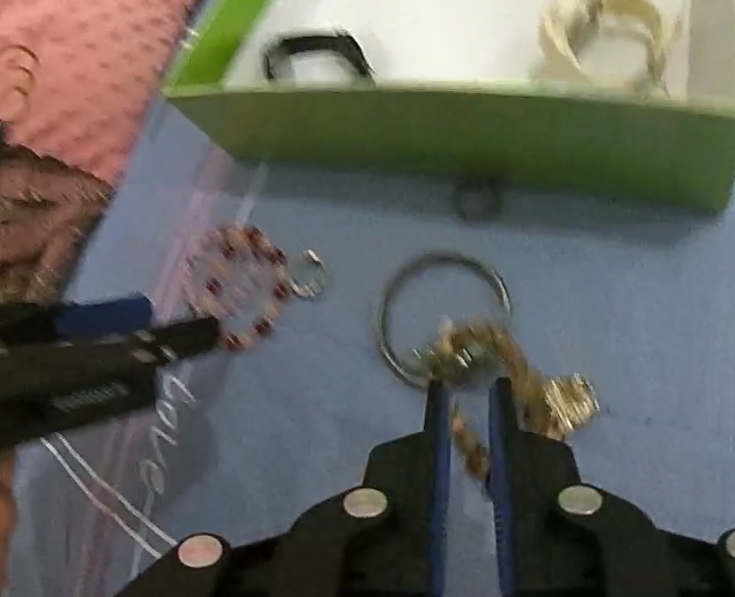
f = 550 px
- The surface at (266, 409) is less than 50 cm from camera, true? Write 1 for yes and 0 for no.
- 1
- Which lies at a shorter distance from the camera: the surface at (320, 349) or the surface at (412, 98)? Use a full sentence.
- Comparing how far the surface at (320, 349) and the surface at (412, 98) are from the camera, the nearer is the surface at (412, 98).
- what depth is the surface at (185, 479) at
(in cm) Use a full sentence.
- Seen from the camera, the surface at (185, 479) lies at a depth of 27.2 cm.
- Looking from the camera, how much further away is the surface at (117, 191) than the surface at (406, 344)? (in cm) Use a full sentence.
- From the camera, the surface at (117, 191) is more distant than the surface at (406, 344) by 13.1 cm.
- How much distance separates the camera from the surface at (693, 525)? (in cm) Use a full sentence.
- The z-distance from the camera to the surface at (693, 525) is 16.6 cm.
